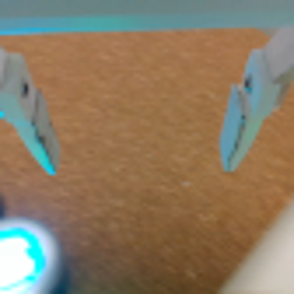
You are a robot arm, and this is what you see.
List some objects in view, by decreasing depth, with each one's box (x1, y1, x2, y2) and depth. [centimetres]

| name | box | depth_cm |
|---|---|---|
| white object | [220, 203, 294, 294] | 28.4 |
| white object | [0, 217, 63, 294] | 23.6 |

